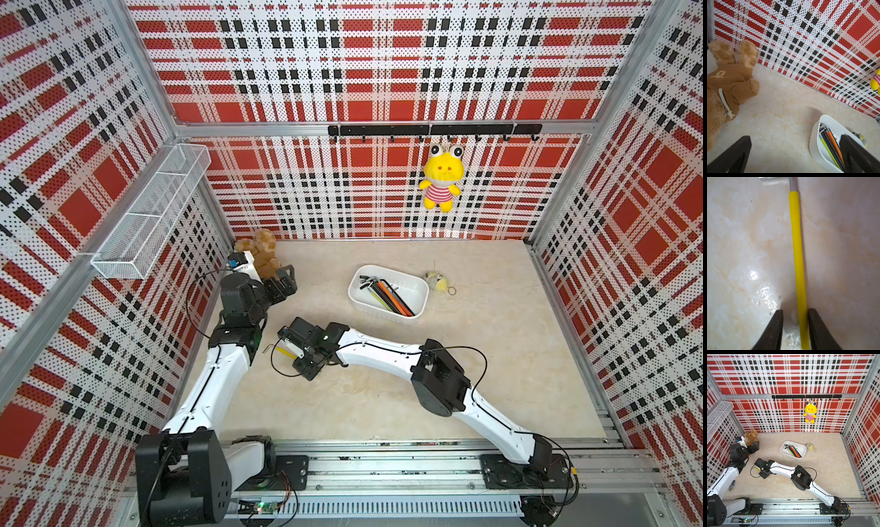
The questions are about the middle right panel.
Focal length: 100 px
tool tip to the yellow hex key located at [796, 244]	7 cm
